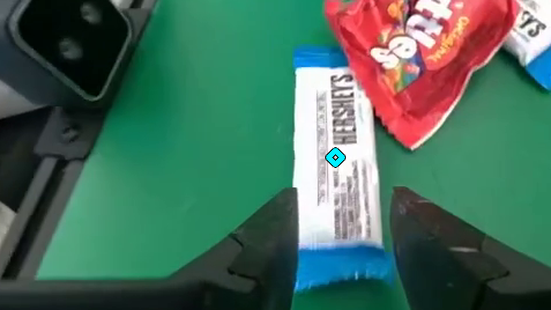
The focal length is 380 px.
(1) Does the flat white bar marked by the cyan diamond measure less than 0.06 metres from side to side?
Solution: Yes
